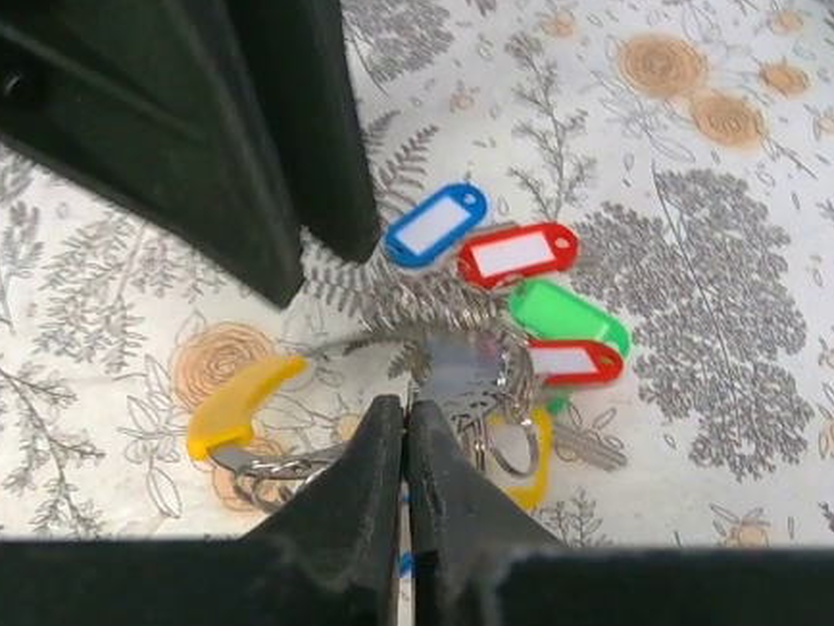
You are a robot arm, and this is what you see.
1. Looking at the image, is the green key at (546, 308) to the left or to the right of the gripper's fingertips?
right
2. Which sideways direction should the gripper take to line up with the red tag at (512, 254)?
right
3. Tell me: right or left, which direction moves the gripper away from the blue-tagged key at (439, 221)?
left
